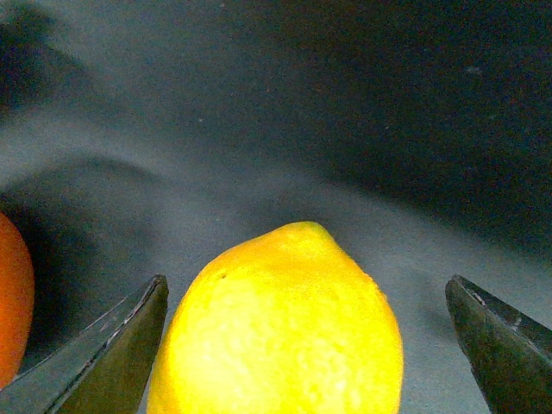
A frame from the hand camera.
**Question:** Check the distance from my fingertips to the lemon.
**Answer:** Roughly 29 mm

